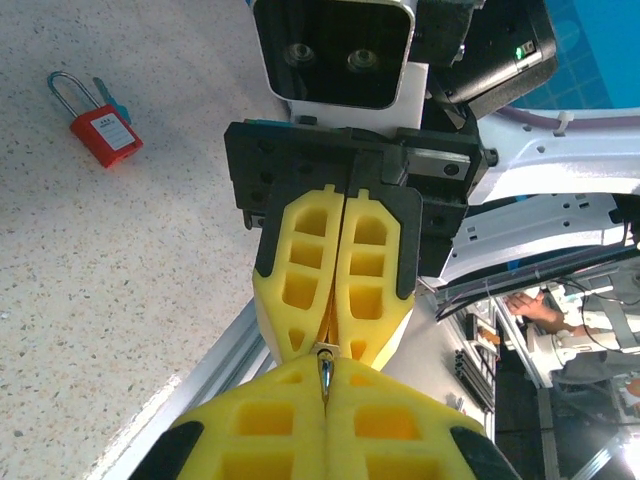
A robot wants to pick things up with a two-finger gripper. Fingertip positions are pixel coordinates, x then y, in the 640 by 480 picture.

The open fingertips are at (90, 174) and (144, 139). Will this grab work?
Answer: Yes

